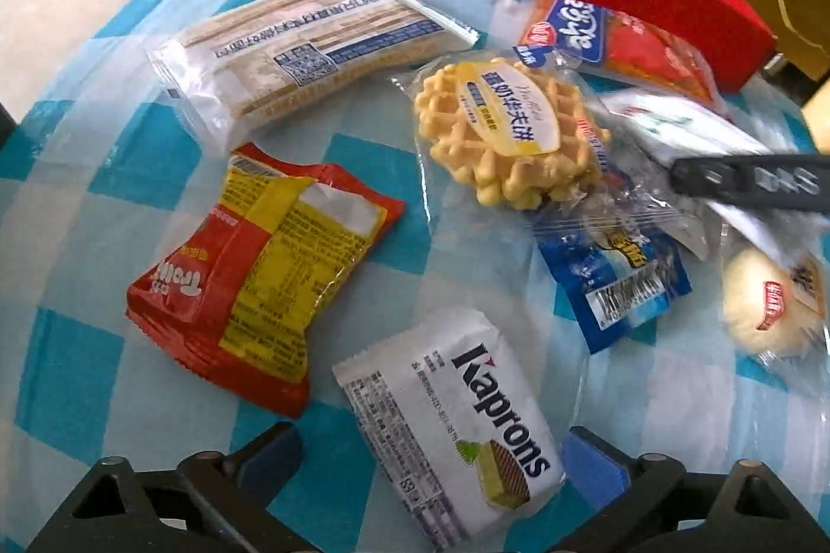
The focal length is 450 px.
Which would a vertical shutter slit moving right-to-left across the frame expose last, the red-and-yellow packet located at (230, 304) or the white bread packet located at (451, 419)? the red-and-yellow packet
Suppose a toss meant for the white bread packet located at (451, 419) hit the red-and-yellow packet located at (230, 304) instead. Did it go wide to the right or left of the target, as seen by the camera? left
Discarding the one that sits lower in the picture, which of the red-and-yellow packet located at (230, 304) or the white bread packet located at (451, 419) is kept? the red-and-yellow packet
